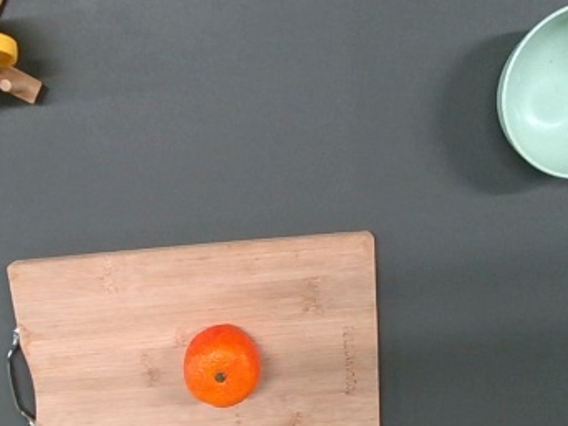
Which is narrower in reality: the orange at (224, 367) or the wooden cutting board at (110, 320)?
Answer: orange
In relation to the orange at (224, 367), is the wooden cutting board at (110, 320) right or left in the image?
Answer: left
